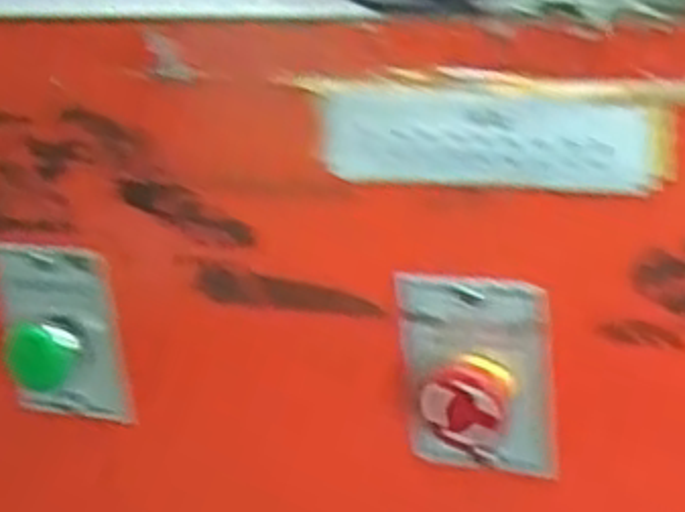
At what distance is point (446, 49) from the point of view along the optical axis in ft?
1.623

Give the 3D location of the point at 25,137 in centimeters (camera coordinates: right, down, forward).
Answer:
(-14.4, -5.4, 58.9)

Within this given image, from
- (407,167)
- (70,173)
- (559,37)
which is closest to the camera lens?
(559,37)

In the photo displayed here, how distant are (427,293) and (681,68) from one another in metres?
0.152

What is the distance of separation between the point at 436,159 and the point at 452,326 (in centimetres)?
7.9

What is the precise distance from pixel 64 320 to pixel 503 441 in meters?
0.228

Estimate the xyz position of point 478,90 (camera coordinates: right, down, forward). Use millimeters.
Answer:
(53, -65, 494)

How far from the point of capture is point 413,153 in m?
0.518

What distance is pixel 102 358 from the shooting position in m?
0.632

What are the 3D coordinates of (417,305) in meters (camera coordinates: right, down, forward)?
(0.033, 0.022, 0.553)

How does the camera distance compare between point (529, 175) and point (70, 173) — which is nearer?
point (529, 175)

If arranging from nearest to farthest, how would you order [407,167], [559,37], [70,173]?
[559,37] → [407,167] → [70,173]

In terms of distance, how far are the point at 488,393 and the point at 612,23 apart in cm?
16.1

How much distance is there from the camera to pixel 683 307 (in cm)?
49.8

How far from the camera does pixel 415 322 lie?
55.7 centimetres

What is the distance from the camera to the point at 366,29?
514 mm

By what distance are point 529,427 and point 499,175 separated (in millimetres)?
114

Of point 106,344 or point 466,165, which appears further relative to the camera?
point 106,344

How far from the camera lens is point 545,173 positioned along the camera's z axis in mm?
500

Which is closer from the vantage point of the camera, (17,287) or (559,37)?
(559,37)

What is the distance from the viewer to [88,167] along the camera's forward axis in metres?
0.595

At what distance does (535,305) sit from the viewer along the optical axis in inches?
20.78

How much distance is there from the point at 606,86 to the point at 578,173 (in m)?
0.039
